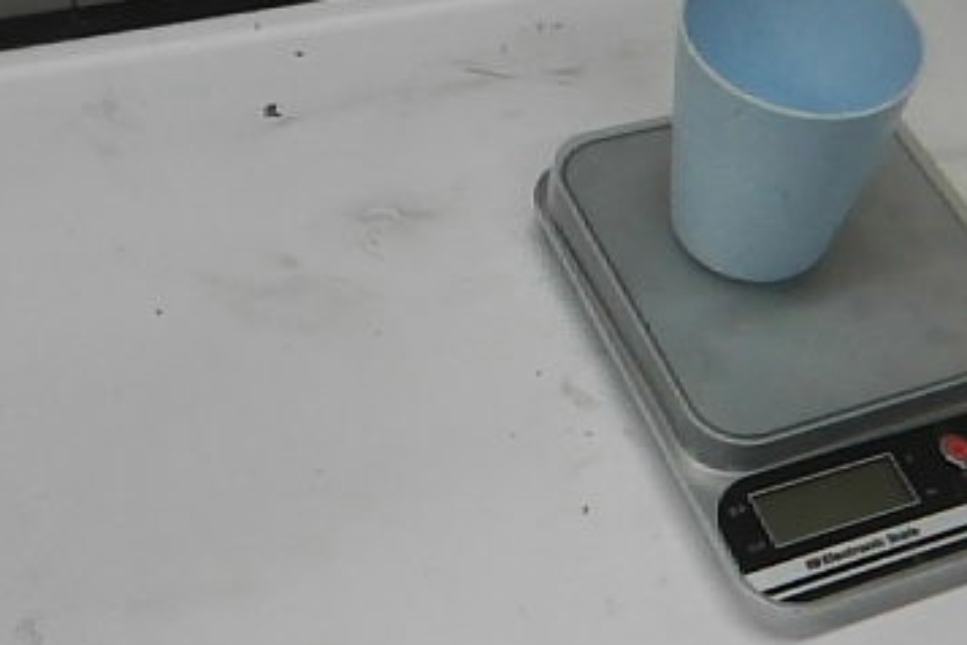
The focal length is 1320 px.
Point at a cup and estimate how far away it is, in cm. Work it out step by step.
Position in the image: (797, 60)
Opposite edges: (674, 74), (879, 159)
Size in the image = √((879 − 674)² + (159 − 74)²) = 222 px
Actual size ≈ 6.8 cm
Distance = focal length × actual size / size in the image = 1320 × 6.8 / 222 = 40.4 cm
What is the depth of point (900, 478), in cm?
43.7
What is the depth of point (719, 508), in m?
0.420
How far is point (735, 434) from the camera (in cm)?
42.0
